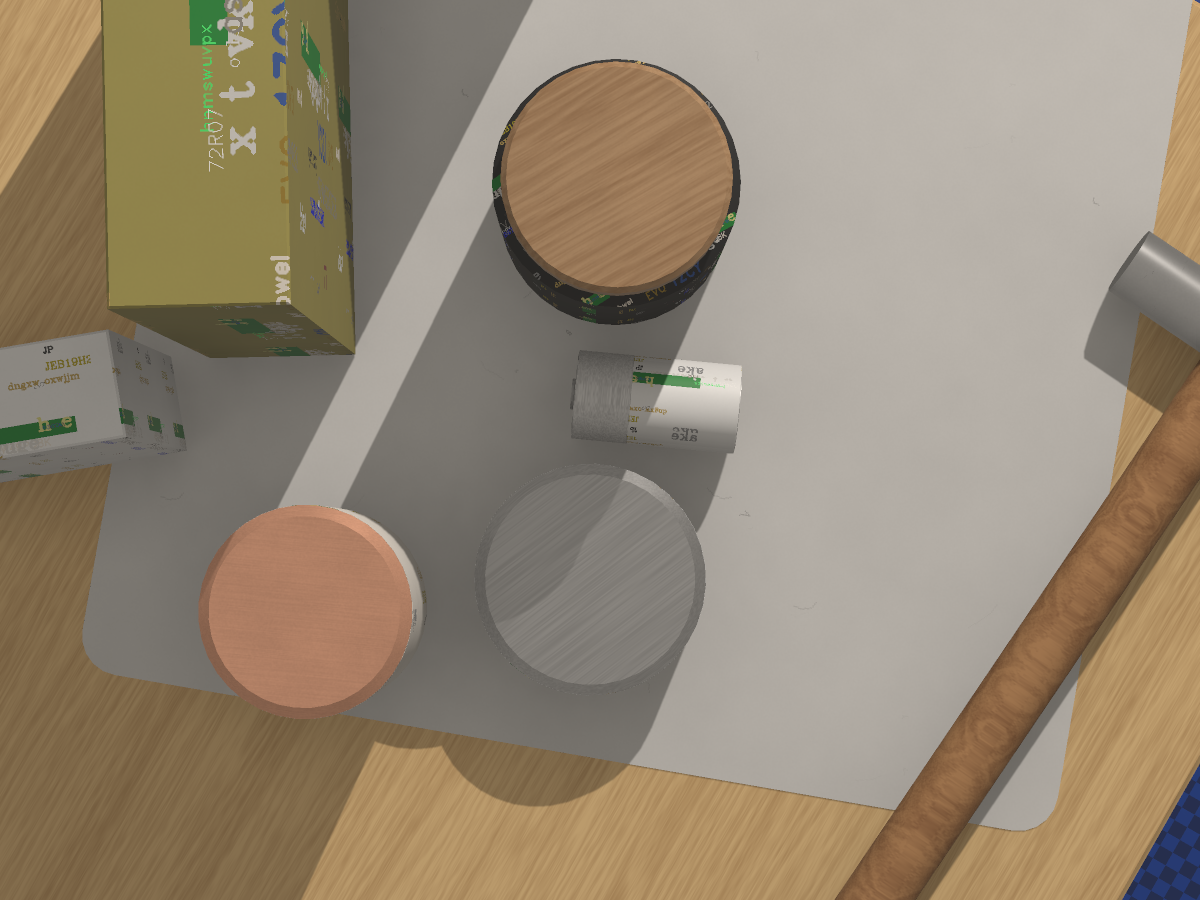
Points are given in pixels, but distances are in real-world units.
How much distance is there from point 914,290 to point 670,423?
0.110 m

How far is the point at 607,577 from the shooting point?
126.8 centimetres

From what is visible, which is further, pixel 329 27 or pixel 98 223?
pixel 98 223

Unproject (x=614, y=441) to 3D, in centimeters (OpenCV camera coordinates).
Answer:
(0.5, -0.3, 128.4)

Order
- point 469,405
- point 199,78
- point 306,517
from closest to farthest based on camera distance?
1. point 199,78
2. point 306,517
3. point 469,405

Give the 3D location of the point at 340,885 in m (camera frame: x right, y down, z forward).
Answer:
(-0.097, 0.163, 1.300)

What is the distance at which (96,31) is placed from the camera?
4.293ft

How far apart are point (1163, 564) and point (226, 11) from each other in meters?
0.456

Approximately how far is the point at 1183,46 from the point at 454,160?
27.9 cm

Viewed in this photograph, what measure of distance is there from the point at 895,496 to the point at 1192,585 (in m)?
0.117

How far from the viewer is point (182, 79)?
3.384 ft

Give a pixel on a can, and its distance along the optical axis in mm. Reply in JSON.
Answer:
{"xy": [311, 610], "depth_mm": 1192}

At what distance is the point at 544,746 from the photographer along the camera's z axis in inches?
51.22

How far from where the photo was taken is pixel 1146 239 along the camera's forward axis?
4.208 feet

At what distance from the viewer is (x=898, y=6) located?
1308 mm

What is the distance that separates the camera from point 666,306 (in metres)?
1.260

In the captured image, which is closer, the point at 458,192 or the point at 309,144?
the point at 309,144

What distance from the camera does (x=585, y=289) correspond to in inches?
46.68
